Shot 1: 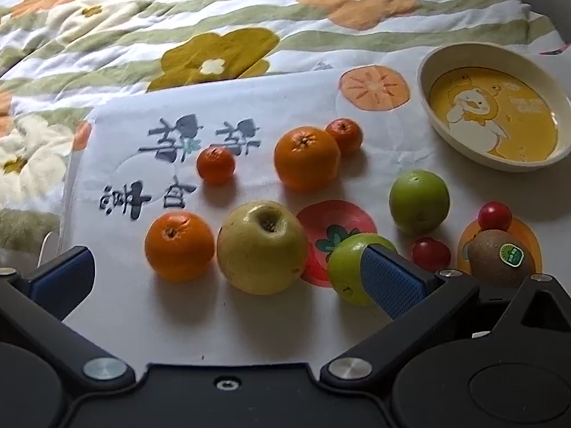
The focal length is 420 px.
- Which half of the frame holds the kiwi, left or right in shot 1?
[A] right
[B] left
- A
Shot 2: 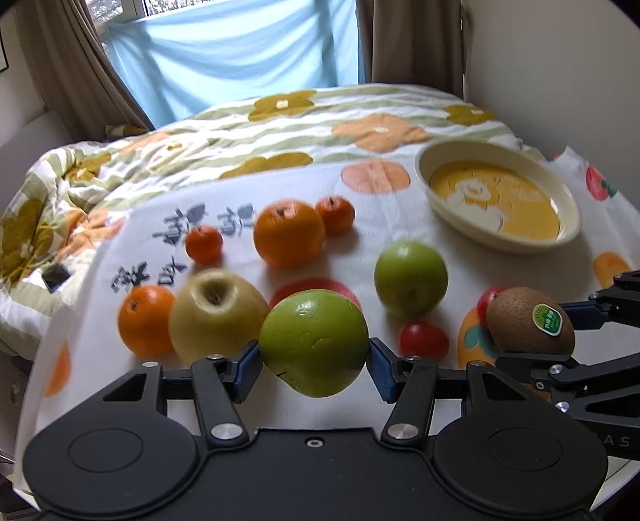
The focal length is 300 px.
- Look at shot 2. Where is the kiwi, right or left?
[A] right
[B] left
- A
